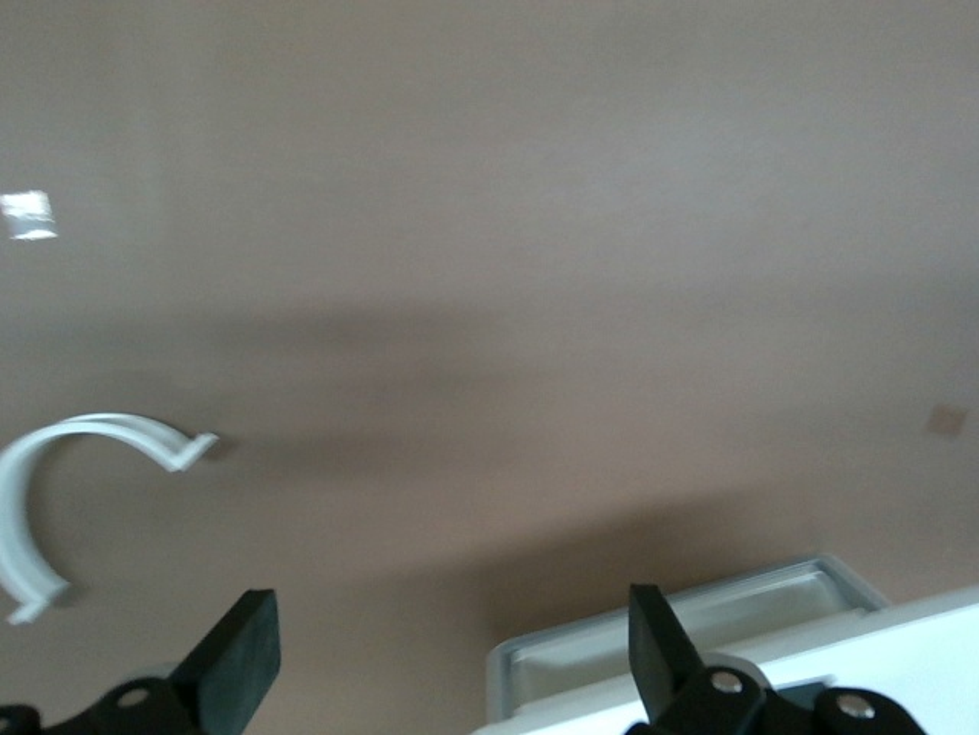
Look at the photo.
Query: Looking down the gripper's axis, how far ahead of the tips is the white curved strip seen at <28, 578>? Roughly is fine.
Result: 10 in.
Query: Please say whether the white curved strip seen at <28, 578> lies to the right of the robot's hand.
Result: No.
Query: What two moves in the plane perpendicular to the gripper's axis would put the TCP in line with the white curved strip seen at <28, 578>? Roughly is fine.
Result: Left: 13 in / down: 4 in.
